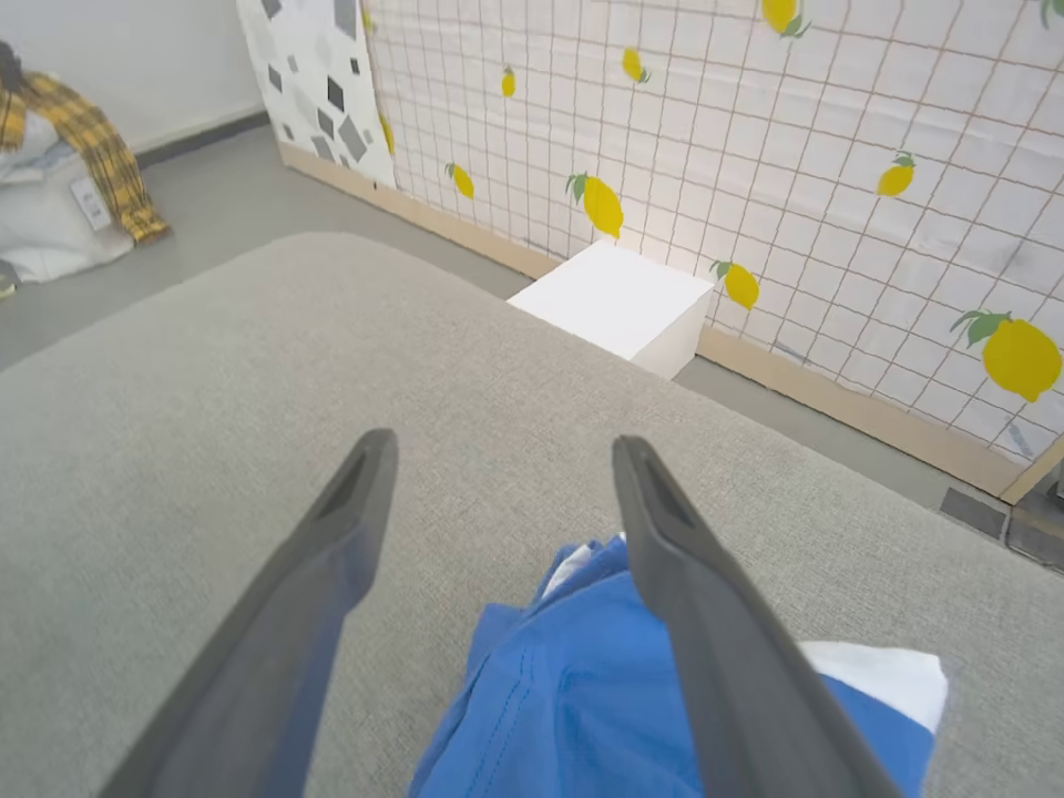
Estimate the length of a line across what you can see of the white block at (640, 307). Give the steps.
True size ≈ 24.8 cm
Endpoints: (558, 268), (699, 335)
Apparent size = √((699 - 558)² + (335 - 268)²) = 156 px
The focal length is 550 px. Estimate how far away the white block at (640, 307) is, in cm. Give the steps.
Depth = focal length · true size / apparent size = 550 · 24.8 / 156 = 87.4 cm
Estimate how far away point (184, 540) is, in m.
0.314
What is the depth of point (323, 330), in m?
0.452
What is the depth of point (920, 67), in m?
0.537
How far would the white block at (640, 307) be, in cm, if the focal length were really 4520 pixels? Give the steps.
Depth = focal length · true size / apparent size = 4520 · 24.8 / 156 = 718.6 cm
